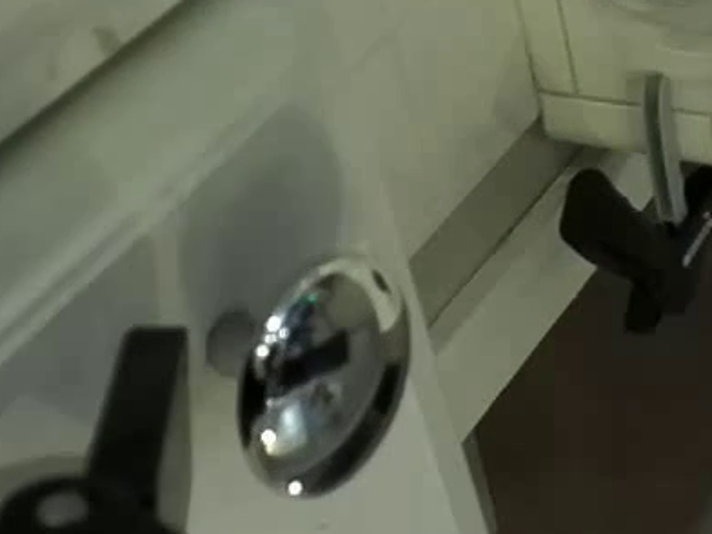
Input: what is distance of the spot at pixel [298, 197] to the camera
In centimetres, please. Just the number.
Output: 18.1
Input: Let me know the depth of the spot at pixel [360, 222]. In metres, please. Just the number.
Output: 0.193
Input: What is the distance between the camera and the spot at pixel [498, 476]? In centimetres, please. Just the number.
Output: 302.7
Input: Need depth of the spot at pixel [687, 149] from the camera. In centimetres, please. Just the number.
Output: 79.5
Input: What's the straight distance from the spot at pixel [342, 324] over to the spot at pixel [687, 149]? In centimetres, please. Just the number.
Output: 65.4
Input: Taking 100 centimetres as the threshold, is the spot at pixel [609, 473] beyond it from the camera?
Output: Yes.
